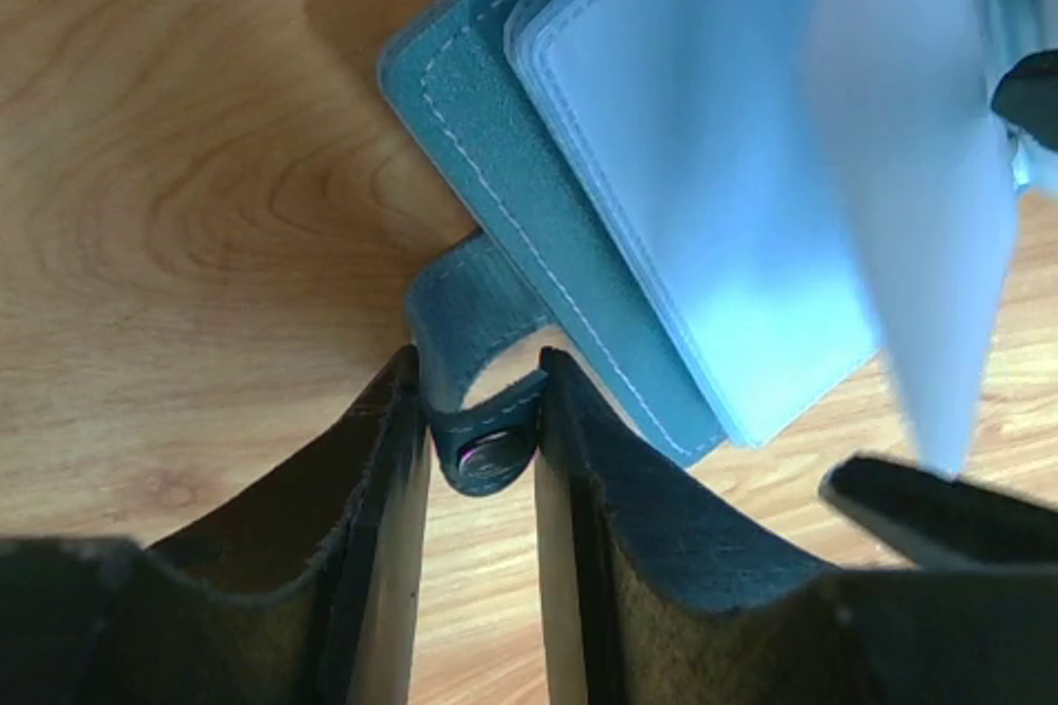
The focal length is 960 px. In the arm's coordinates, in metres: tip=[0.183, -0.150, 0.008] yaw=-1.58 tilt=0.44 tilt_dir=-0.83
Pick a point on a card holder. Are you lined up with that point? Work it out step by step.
Card holder: pixel (690, 85)
Going straight down, the gripper lands at: (480, 363)
Gap right in the picture ≈ 0.022 m
Gap up in the picture ≈ 0.050 m
Picture right, in the arm's axes = (cos(yaw), sin(yaw)) = (cos(-1.58), sin(-1.58)) = (-0.009, -1.000)
Picture up, in the arm's axes = (-sin(yaw), cos(yaw)) = (1.000, -0.009)
Move = gap right * picture right + gap up * picture up = 0.022 * (-0.009, -1.000) + 0.050 * (1.000, -0.009) = (0.050, -0.022) m
Target = tip + move = (0.183, -0.150) + (0.050, -0.022) = (0.233, -0.172) m
Distance to move = sqrt(0.050^2 + (-0.022)^2) = 0.055 m
Lined up (within 0.02 m)? 0.055 >= 0.02, so no
